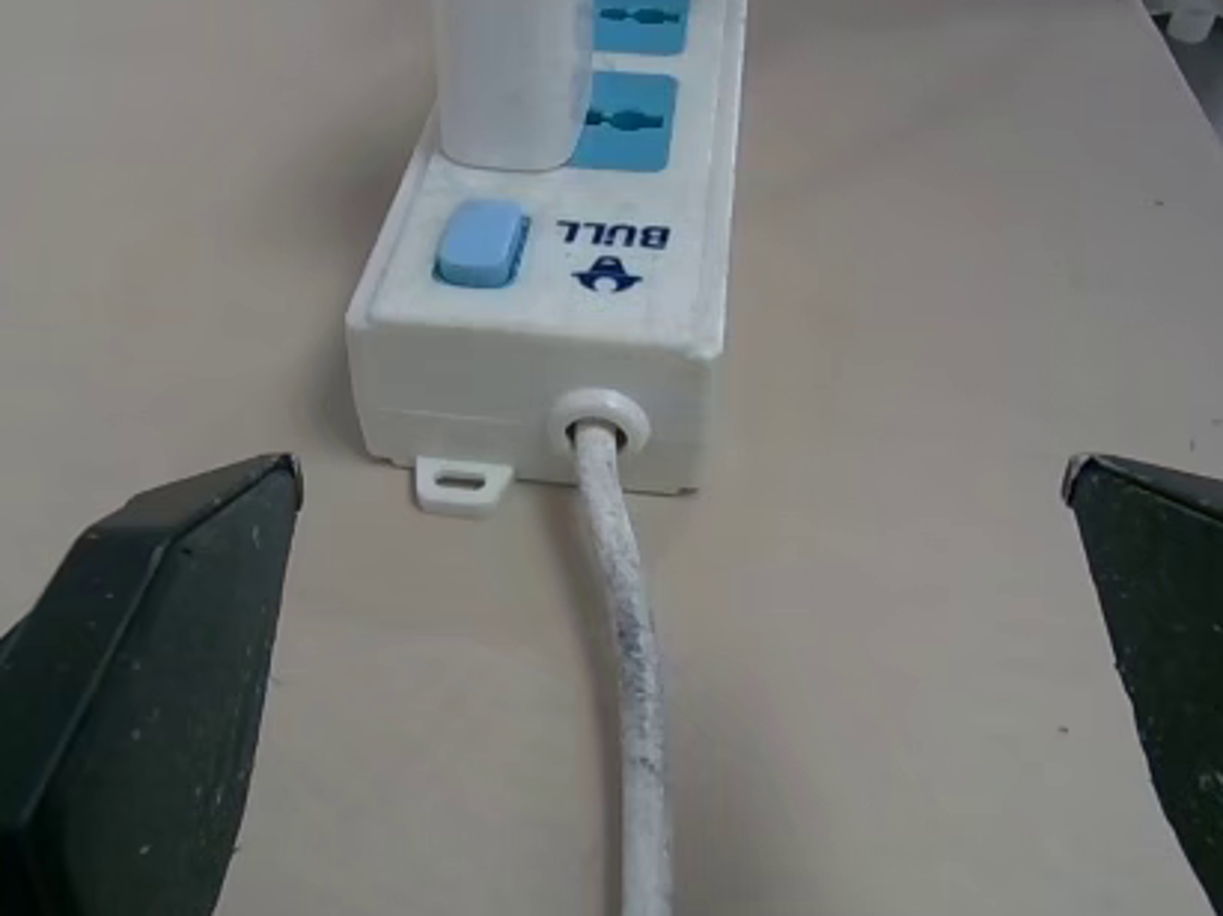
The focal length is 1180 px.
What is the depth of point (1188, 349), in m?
0.223
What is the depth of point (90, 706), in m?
0.063
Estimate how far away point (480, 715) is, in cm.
16.4
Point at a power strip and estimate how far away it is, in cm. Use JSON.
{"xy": [525, 304], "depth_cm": 17.4}
